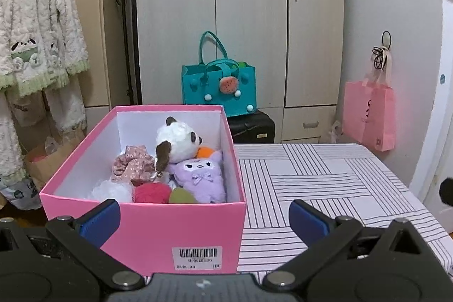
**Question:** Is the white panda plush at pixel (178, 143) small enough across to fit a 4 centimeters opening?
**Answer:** nope

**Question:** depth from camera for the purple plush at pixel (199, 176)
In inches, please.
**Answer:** around 15.3 inches

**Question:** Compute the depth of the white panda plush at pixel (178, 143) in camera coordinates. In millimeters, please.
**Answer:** around 406 millimeters

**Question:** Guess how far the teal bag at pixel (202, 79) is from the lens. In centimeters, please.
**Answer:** around 96.2 centimeters

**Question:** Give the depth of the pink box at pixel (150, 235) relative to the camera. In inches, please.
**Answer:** around 9.0 inches

